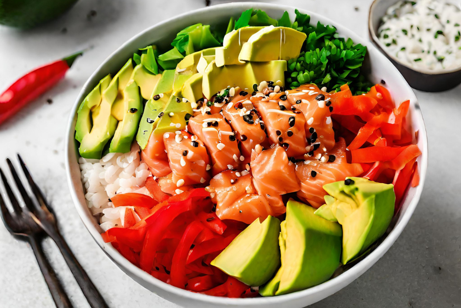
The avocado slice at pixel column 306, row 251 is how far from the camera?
~24.5 centimetres
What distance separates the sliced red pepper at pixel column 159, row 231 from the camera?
~26.9 centimetres
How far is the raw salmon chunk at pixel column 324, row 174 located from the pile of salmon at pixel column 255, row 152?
~3.7 centimetres
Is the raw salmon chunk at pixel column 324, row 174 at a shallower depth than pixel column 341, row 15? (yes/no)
yes
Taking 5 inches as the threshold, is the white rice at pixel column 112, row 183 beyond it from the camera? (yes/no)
yes
